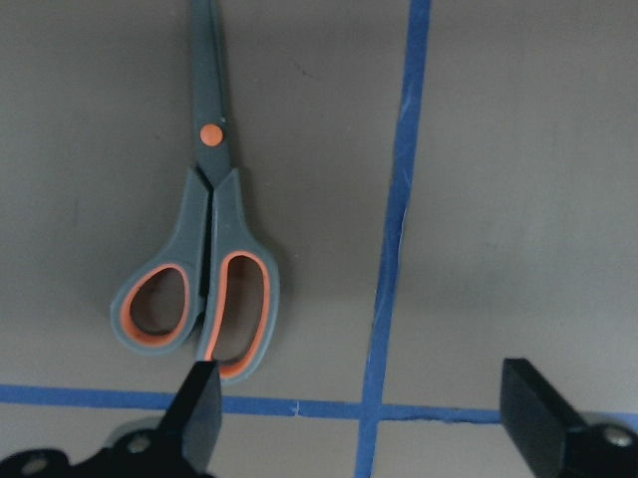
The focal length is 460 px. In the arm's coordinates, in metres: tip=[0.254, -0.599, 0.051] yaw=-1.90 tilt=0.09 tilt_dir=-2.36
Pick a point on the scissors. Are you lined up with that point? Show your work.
Scissors: pixel (211, 234)
Where the gripper would land: (340, 348)
Offset right in the picture ≈ -0.056 m
Offset up in the picture ≈ 0.055 m
Picture right, in the arm's axes = (cos(yaw), sin(yaw)) = (cos(-1.90), sin(-1.90)) = (-0.323, -0.946)
Picture up, in the arm's axes = (-sin(yaw), cos(yaw)) = (0.946, -0.323)
Move = offset right × picture right + offset up × picture up = -0.056 × (-0.323, -0.946) + 0.055 × (0.946, -0.323) = (0.070, 0.035) m
Goal = tip + move = (0.254, -0.599) + (0.070, 0.035) = (0.324, -0.564) m
Length of the move = √(0.070² + 0.035²) = 0.078 m
Lined up (within 0.02 m)? 0.078 ≥ 0.02, so no
